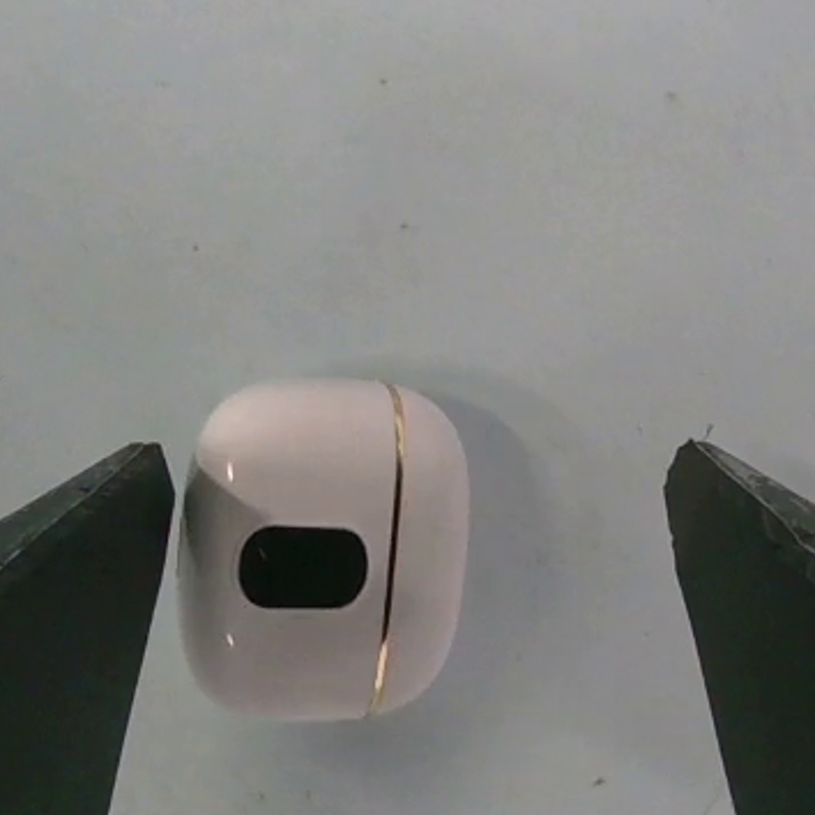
Find the true width of the white charging case.
=> 4.4 centimeters
How far back from the lens is the white charging case?
=> 14.5 centimeters
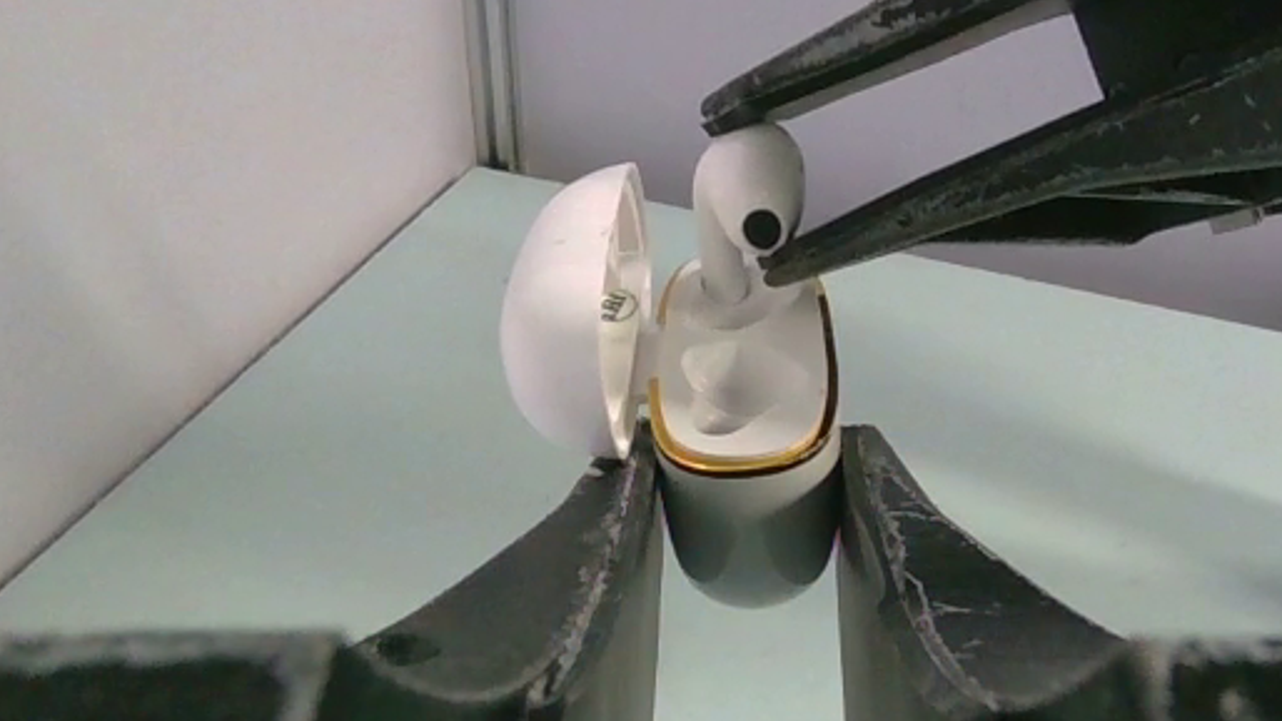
Find the true width of the lid.
=> 1.8 centimeters
How far back from the lens is the white charging case?
=> 12.3 centimeters
